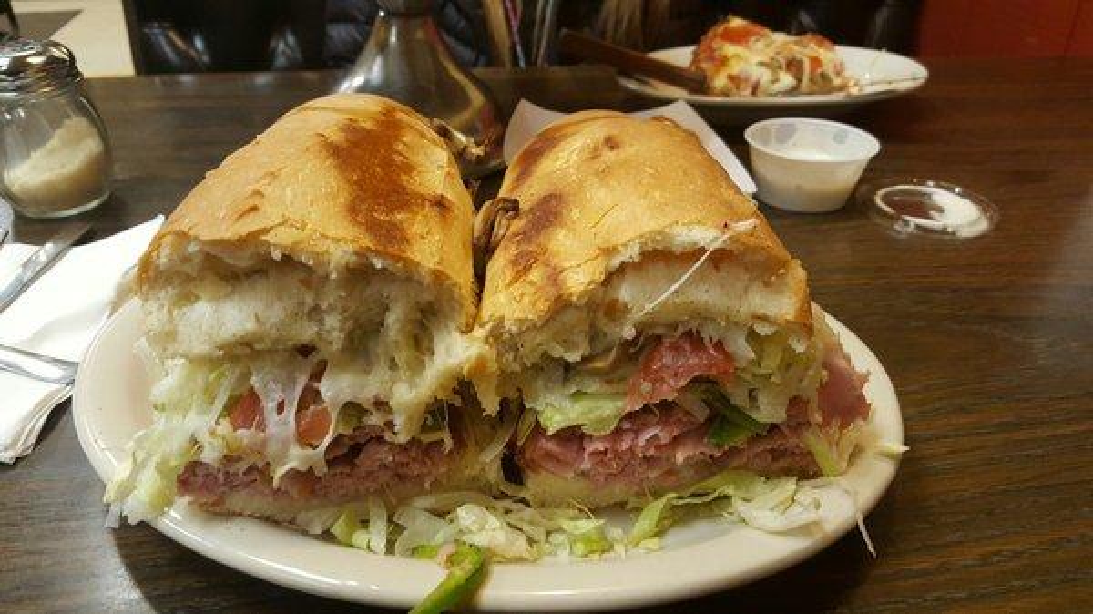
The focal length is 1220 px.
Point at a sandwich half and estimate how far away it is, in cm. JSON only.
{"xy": [312, 325], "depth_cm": 40.6}
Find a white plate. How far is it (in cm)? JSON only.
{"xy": [855, 61], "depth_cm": 85.0}
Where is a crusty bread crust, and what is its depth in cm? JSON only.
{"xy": [334, 197], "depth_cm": 41.4}
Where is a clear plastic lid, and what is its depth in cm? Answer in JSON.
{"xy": [928, 208], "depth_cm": 65.7}
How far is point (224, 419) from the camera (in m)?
0.409
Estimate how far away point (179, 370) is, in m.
0.414
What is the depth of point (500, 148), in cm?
68.1
